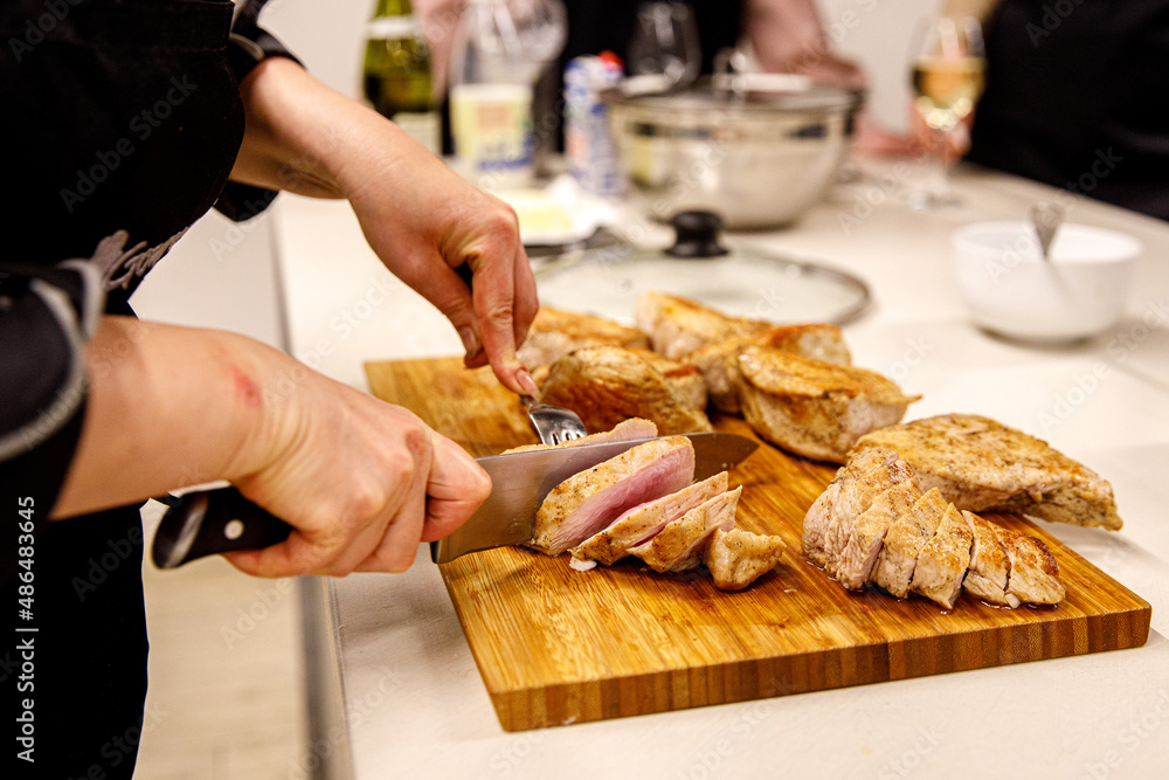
- Find the depth of the glass pot lid. Give it in centimetres. Answer in JSON.
- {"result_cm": 126.0}
- Tell me the distance from the viewpoint to the chef's knife. Give it in centimetres. Answer in JSON.
- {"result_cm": 86.0}
- camera to the stainless steel bowl located at (733,150) distance pls
Give it in centimetres. Answer in JSON.
- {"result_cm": 139.5}
- What distance is the white ceramic bowl located at (1043,284) from the camera at, in centimetres? Answer in JSON.
- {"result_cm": 113.8}
- Find the distance between the cooked meat slice located at (1000,470) and the camera. Give it in centimetres. Answer in JSON.
- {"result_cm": 90.7}
- Compute the norm of the vector from the cooked meat slice located at (1000,470) to the stainless steel bowl located at (733,150). Give it in centimetres. Answer in JSON.
- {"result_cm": 56.6}
